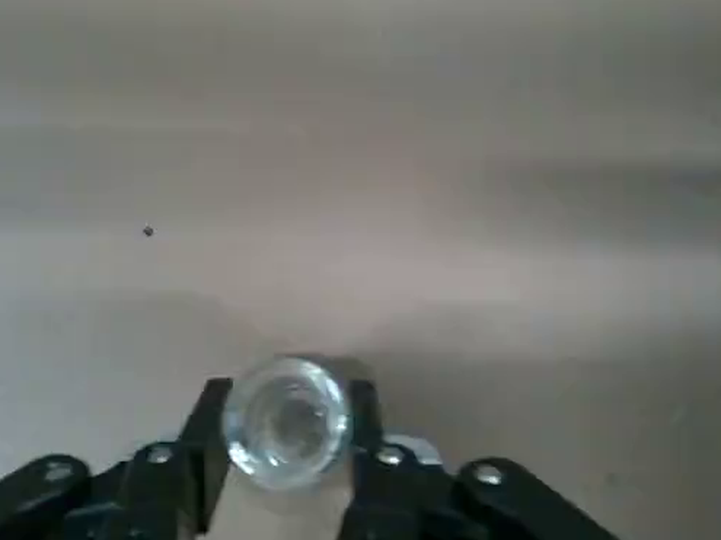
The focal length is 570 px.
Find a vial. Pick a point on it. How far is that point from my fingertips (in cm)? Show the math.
Where the fingertips would meet: at (293, 408), depth ≈ 15.6 cm
Vial: at (284, 419), depth ≈ 13.8 cm
Forward = object depth − fingertip depth = 13.8 − 15.6 = -1.8 cm
Right of the fingertips ≈ -0.1 cm
Down from the fingertips ≈ -0.3 cm
Total distance = √(forward² + right² + down²) = √((-1.8)² + (-0.1)² + (-0.3)²) = 1.8 cm
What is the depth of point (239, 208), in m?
0.195
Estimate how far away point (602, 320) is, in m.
0.194
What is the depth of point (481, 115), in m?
0.215
